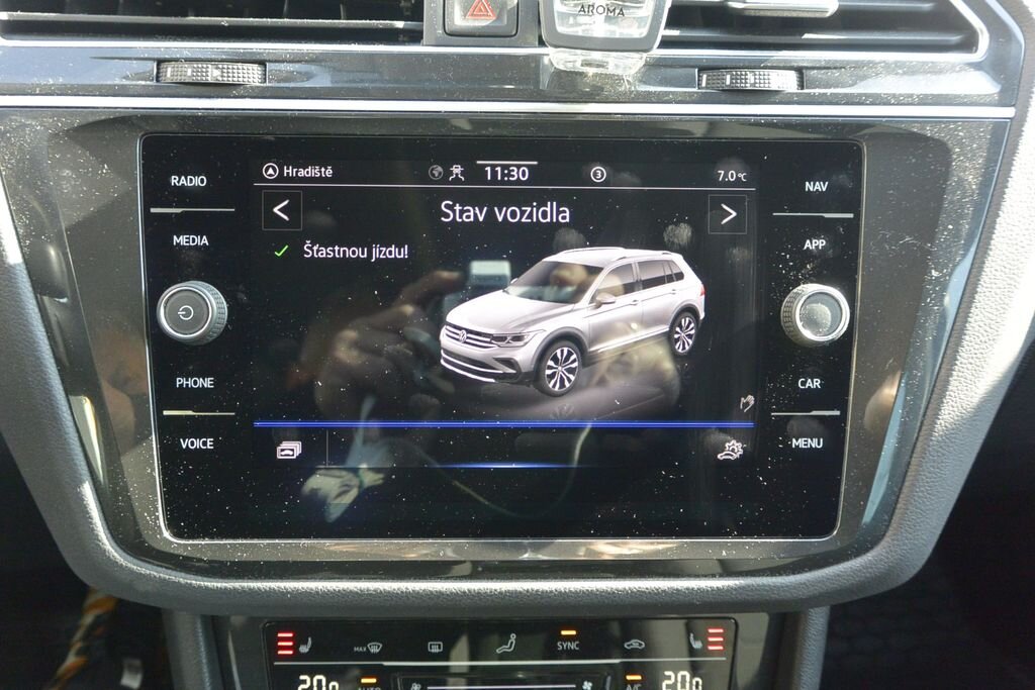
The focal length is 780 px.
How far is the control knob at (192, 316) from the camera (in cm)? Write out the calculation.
Endpoints: (156, 312), (228, 312)
True span ≈ 2.4 cm
Span in pixels = 228 - 156 = 72 px
Distance = focal length * true span / span in pixels = 780 * 2.4 / 72 = 26.0 cm
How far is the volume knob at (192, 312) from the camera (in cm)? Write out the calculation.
Endpoints: (156, 311), (228, 311)
True span ≈ 2.4 cm
Span in pixels = 228 - 156 = 72 px
Distance = focal length * true span / span in pixels = 780 * 2.4 / 72 = 26.0 cm
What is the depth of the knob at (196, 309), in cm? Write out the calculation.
Endpoints: (156, 312), (228, 312)
True span ≈ 2.4 cm
Span in pixels = 228 - 156 = 72 px
Distance = focal length * true span / span in pixels = 780 * 2.4 / 72 = 26.0 cm
